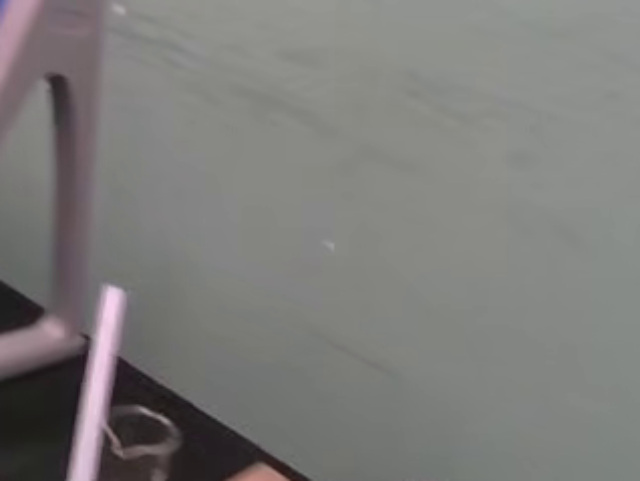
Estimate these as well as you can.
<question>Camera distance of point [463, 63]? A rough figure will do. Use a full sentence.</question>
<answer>Relative to the camera, point [463, 63] sits at a depth of 0.68 meters.</answer>
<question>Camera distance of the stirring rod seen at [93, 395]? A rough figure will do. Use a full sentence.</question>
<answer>Relative to the camera, the stirring rod seen at [93, 395] sits at a depth of 0.23 meters.</answer>
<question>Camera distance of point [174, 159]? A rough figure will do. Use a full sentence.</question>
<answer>Relative to the camera, point [174, 159] sits at a depth of 0.82 meters.</answer>
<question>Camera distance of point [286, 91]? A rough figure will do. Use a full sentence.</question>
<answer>Relative to the camera, point [286, 91] sits at a depth of 0.76 meters.</answer>
